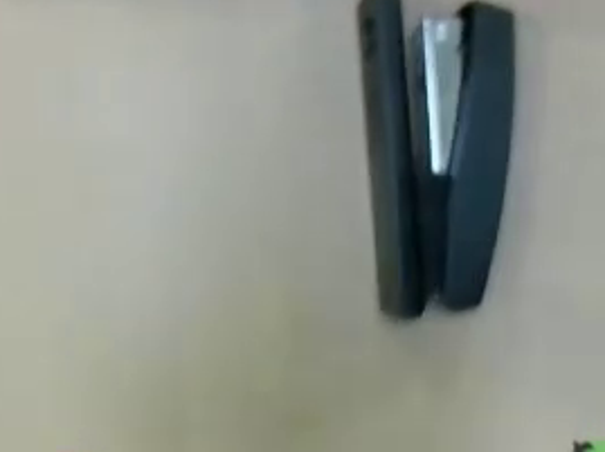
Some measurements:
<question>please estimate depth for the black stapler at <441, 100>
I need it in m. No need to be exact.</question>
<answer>0.29</answer>
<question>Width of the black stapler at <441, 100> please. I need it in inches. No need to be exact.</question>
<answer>2</answer>
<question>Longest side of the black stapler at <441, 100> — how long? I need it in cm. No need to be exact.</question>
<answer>10</answer>
